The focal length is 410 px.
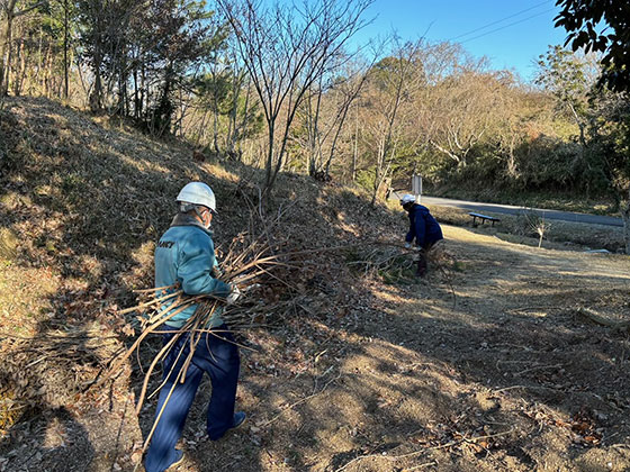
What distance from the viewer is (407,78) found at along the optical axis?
536 inches

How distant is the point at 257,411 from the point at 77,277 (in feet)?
11.4

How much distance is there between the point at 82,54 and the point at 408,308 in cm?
1157

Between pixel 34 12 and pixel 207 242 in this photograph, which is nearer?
pixel 207 242

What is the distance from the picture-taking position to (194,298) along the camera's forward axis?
261 cm

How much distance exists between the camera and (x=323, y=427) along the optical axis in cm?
303

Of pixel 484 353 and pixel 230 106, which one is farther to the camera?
pixel 230 106

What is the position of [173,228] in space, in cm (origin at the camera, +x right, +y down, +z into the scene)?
(-87, -5, 254)

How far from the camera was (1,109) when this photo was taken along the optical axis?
756 cm

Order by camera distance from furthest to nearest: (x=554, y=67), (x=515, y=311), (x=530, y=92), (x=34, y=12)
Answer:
(x=530, y=92) → (x=554, y=67) → (x=34, y=12) → (x=515, y=311)

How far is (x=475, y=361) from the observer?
12.7ft

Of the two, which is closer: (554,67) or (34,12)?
(34,12)

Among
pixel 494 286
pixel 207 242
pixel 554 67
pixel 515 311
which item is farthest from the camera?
pixel 554 67

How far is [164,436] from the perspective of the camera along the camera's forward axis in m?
2.49

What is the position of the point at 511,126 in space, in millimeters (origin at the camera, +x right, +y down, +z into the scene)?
(12541, -7020, 26887)

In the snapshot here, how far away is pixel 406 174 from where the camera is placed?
34031 millimetres

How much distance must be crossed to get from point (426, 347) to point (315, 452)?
199 centimetres

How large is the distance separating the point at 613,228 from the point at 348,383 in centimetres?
1660

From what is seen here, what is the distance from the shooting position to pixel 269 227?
4130 millimetres

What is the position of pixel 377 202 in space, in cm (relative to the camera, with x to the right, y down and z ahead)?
(202, -108, 1355)

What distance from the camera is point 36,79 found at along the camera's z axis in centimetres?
1412

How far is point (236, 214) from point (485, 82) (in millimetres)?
26030

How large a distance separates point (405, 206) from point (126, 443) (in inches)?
218
